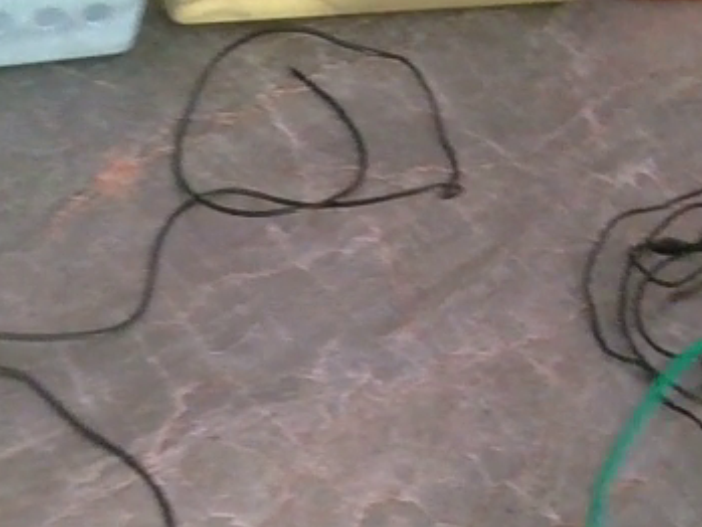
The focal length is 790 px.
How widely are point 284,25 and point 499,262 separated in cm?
11.7

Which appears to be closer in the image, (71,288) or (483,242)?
(71,288)

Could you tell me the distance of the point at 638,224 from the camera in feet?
1.034

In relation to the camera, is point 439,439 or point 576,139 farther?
point 576,139

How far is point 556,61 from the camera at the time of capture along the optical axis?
13.53 inches

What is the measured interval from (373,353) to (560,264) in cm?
8.7

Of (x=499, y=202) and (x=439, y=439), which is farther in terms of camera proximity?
(x=499, y=202)

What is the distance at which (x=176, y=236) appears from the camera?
0.780 feet

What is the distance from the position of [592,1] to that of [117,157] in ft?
0.784

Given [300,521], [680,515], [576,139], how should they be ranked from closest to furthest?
[300,521] → [680,515] → [576,139]

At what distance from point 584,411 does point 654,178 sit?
0.118 m

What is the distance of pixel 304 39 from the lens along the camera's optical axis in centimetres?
29.6

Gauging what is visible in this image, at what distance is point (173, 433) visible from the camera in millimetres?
209

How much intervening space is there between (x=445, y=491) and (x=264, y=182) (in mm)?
113

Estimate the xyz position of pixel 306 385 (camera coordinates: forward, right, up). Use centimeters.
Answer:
(23.0, -1.3, -3.6)

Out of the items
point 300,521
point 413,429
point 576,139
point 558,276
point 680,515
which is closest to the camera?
point 300,521

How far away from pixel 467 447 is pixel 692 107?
210 mm

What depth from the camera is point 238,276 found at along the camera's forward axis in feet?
0.784

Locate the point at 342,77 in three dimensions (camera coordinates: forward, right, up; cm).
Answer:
(29.4, -0.3, 6.7)

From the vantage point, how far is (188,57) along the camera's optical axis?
0.272 m

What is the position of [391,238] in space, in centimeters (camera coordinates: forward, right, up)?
(26.7, 1.3, 0.8)

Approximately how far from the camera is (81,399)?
0.668 feet

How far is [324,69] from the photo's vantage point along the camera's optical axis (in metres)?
0.293
